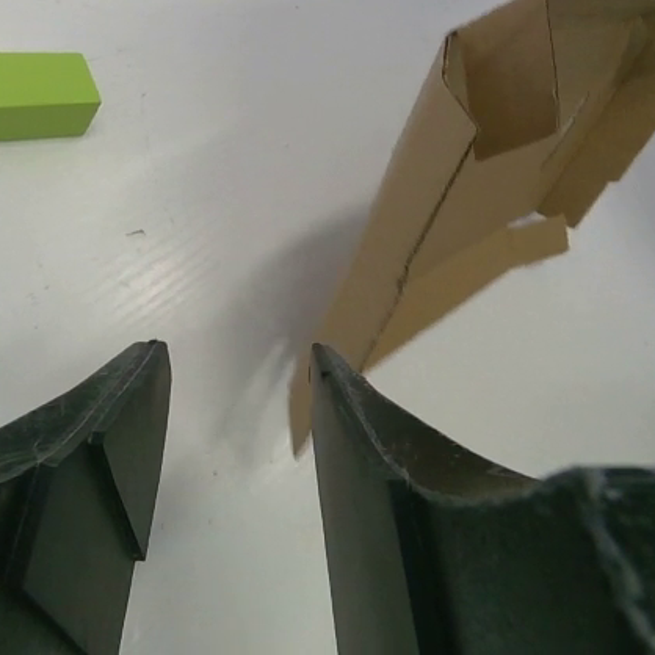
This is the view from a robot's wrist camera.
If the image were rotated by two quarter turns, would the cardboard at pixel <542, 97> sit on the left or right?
Left.
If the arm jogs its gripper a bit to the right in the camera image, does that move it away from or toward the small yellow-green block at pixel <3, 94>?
Away from.
